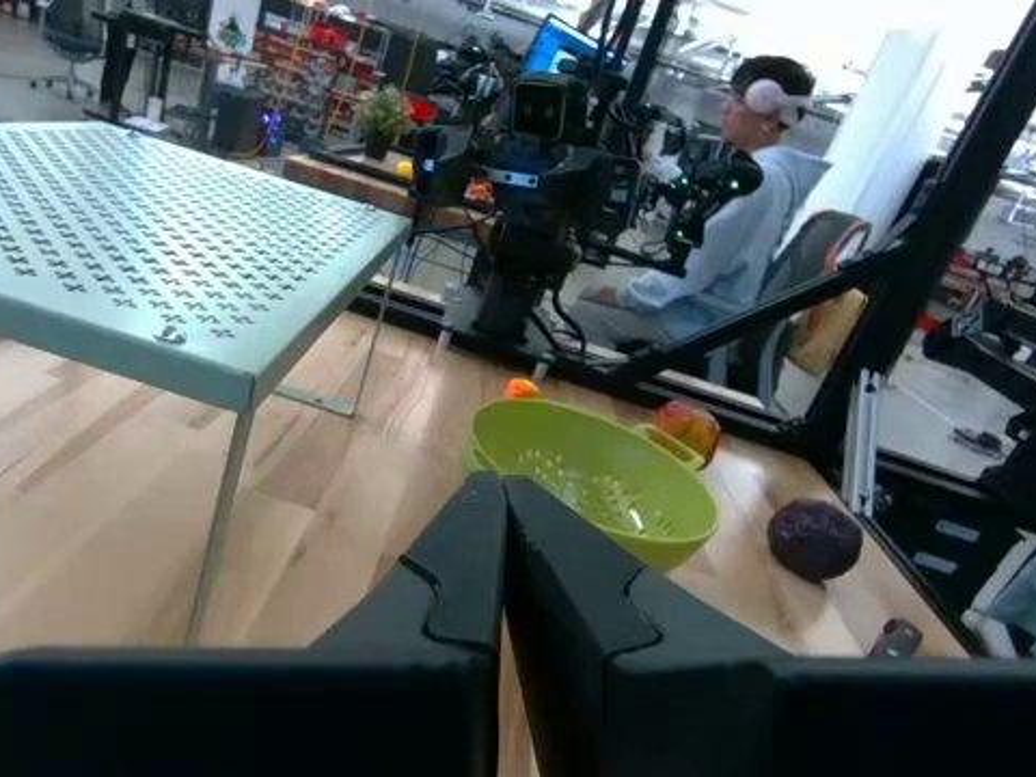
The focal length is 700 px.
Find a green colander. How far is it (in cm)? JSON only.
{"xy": [607, 471], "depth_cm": 45.9}
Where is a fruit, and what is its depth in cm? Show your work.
Location: (678, 417)
Edge pixels: (666, 404), (715, 449)
Size in pixels = √((715 - 666)² + (449 - 404)²) = 67 px
True size ≈ 5.8 cm
Distance from the camera = focal length × true size / size in pixels = 700 × 5.8 / 67 = 60.6 cm
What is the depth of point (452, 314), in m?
0.770
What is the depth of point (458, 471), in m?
0.504
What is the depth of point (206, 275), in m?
0.255
